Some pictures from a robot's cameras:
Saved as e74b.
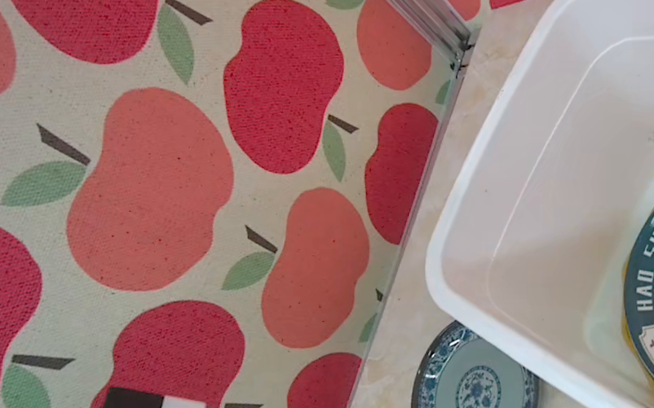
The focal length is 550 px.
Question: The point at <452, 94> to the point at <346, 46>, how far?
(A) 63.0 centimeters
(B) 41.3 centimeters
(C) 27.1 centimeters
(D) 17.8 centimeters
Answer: D

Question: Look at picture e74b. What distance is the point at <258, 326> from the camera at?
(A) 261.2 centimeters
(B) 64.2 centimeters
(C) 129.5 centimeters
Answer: B

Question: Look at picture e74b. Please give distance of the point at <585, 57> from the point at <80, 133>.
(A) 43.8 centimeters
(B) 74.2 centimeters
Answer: A

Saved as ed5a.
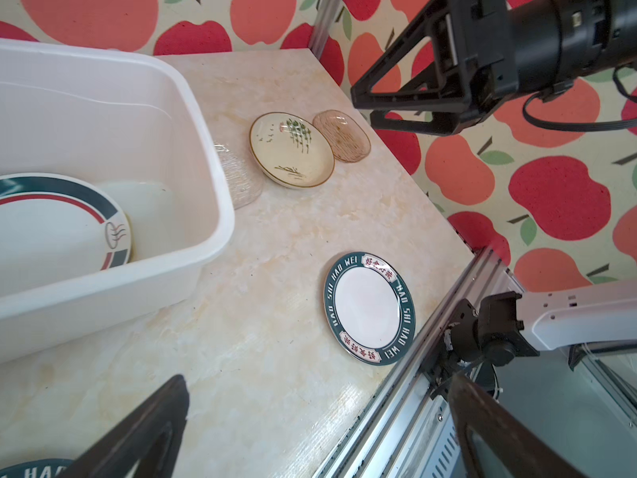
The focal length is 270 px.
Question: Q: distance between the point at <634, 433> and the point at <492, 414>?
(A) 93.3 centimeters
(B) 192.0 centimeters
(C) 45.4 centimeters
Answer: A

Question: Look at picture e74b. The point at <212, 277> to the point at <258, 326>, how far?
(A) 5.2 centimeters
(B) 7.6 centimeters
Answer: B

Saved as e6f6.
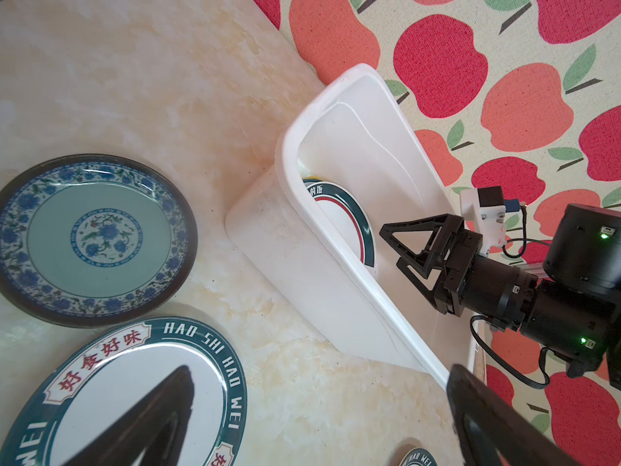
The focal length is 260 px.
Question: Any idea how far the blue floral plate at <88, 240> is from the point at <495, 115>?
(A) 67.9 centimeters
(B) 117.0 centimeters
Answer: A

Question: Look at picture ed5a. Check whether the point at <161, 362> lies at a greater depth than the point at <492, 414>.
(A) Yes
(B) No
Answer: A

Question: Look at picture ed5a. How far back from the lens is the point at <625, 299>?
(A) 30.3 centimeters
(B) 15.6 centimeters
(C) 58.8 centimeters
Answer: A

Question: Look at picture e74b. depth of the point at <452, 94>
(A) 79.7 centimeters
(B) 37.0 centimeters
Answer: A

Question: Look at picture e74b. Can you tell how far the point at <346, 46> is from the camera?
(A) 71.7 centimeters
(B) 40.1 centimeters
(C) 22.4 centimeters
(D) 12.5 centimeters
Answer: A

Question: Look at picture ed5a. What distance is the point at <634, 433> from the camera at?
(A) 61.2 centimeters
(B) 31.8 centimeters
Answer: A

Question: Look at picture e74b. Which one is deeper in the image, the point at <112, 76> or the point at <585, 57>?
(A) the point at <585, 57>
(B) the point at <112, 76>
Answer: B

